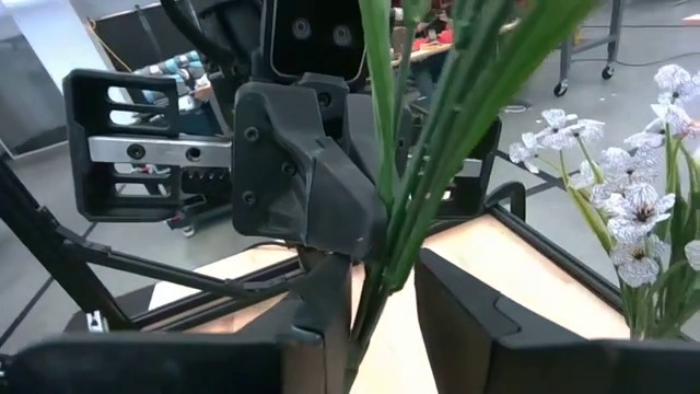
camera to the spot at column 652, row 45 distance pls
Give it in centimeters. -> 375.4cm
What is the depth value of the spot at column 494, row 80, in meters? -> 0.071m
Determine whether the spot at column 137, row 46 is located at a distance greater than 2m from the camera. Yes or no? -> yes
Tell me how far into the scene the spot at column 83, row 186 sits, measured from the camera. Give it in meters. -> 0.136m
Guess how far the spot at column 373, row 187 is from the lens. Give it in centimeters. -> 10.0cm
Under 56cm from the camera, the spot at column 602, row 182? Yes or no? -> yes
